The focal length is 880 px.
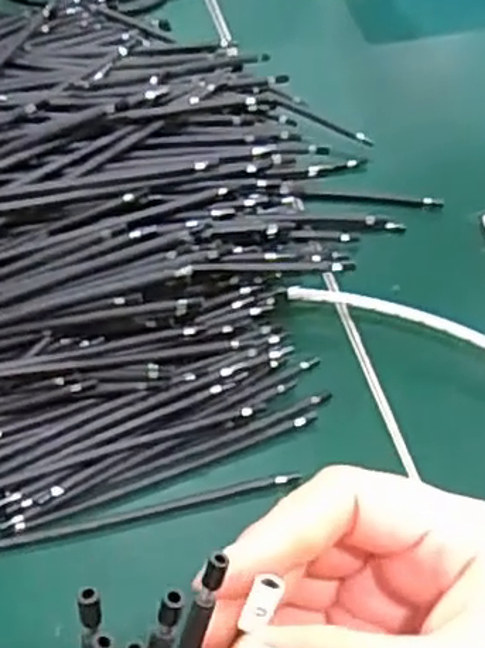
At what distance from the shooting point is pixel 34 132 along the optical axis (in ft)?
1.42

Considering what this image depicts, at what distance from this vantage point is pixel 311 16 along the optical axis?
2.124 feet

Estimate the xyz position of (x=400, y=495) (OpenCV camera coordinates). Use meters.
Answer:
(0.041, 0.045, 0.226)

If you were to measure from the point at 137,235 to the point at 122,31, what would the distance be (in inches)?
8.32

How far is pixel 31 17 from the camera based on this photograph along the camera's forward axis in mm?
595

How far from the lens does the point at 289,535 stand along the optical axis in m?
0.21

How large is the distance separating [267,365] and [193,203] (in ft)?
0.30

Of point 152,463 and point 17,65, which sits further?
point 17,65

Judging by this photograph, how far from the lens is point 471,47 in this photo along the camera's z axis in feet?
2.09

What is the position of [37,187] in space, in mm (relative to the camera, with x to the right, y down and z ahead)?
(-99, -65, 423)

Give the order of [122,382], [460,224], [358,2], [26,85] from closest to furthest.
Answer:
[122,382], [26,85], [460,224], [358,2]

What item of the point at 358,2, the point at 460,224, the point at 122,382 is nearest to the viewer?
the point at 122,382

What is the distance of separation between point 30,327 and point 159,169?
3.92 inches

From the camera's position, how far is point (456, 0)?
669 millimetres

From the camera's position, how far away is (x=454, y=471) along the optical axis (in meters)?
0.43

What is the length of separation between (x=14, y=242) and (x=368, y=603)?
0.25 metres

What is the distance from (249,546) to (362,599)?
0.05 m

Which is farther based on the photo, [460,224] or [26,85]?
[460,224]

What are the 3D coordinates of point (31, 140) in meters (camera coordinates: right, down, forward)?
(-0.103, -0.089, 0.432)

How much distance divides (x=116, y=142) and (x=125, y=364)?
0.11 meters

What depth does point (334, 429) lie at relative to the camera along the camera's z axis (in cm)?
44.3

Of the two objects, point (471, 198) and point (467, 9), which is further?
point (467, 9)

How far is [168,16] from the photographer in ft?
2.02
